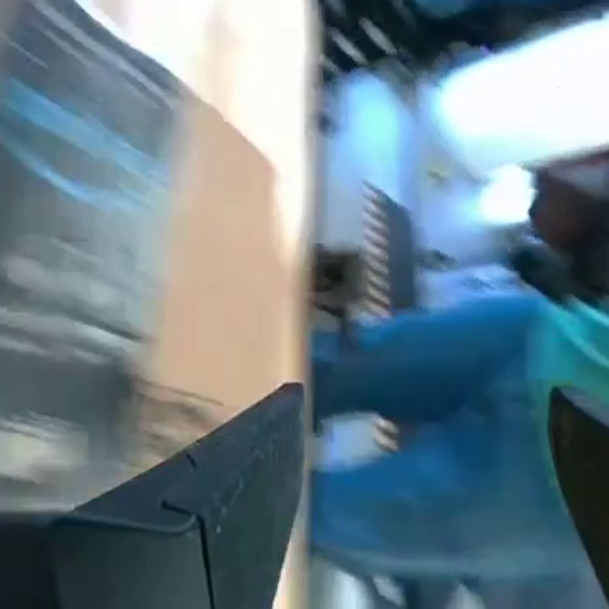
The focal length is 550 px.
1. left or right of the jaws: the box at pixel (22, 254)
Looks like left.
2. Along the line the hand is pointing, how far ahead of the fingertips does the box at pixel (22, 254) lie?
Approximately 13.3 centimeters.
